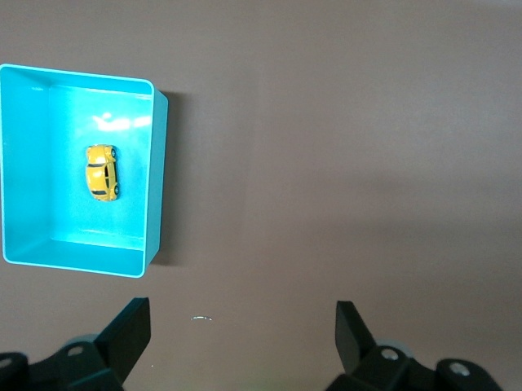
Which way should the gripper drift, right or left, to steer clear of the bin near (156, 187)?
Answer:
right
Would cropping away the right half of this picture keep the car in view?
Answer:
yes
